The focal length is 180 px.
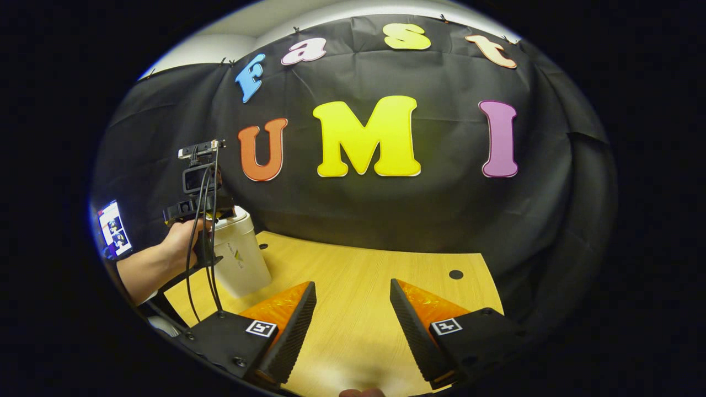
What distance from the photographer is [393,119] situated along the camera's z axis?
487mm

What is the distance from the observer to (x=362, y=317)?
389 mm

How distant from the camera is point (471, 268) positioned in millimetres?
516

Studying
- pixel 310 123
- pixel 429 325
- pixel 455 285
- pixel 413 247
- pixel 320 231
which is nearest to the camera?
pixel 429 325

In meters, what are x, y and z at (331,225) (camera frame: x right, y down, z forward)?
(-0.093, 0.096, 0.701)

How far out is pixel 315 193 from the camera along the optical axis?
2.153 feet

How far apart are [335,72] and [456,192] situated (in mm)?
669

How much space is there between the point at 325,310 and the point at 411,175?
1.745 feet

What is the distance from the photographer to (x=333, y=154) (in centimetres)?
57.9

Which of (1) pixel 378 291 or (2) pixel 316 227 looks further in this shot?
(2) pixel 316 227

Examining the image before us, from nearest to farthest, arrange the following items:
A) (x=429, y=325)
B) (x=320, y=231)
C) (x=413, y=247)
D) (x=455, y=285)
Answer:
(x=429, y=325), (x=455, y=285), (x=413, y=247), (x=320, y=231)

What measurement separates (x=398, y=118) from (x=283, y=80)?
54.3 cm

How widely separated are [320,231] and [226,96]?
933 mm

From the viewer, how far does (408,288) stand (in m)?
0.123

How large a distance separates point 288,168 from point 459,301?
0.804 meters

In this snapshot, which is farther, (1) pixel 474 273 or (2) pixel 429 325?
(1) pixel 474 273

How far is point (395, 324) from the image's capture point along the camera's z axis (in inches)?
13.97

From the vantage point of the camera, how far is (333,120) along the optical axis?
21.25 inches

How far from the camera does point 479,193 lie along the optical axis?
1.587 feet

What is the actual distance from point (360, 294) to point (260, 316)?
18.69 inches

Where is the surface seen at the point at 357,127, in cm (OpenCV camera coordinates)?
(1.1, -28.3, 52.6)

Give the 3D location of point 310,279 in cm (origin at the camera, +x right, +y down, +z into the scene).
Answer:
(-15.2, 29.6, 54.6)

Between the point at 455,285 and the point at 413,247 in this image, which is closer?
the point at 455,285
